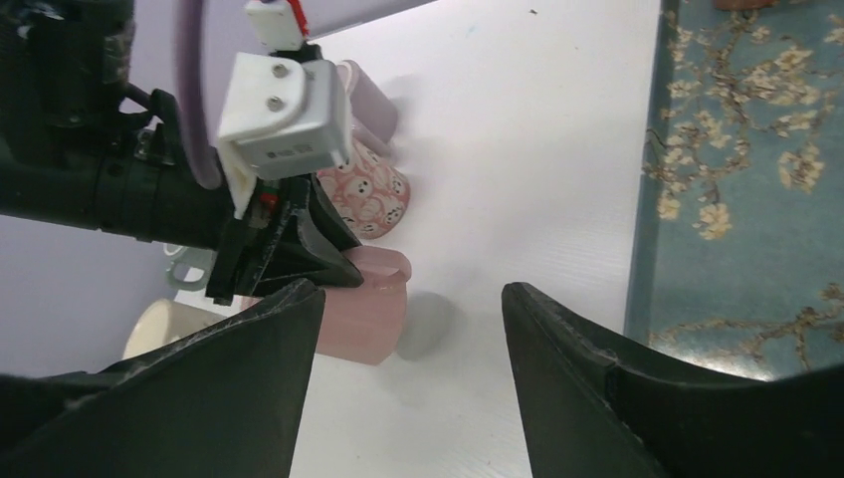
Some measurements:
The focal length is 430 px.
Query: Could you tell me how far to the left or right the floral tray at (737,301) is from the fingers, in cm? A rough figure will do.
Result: 19 cm right
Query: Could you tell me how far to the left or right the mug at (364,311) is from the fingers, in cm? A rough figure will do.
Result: 4 cm left
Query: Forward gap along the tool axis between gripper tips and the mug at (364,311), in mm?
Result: 81 mm
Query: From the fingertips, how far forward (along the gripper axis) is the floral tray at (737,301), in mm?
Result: 51 mm
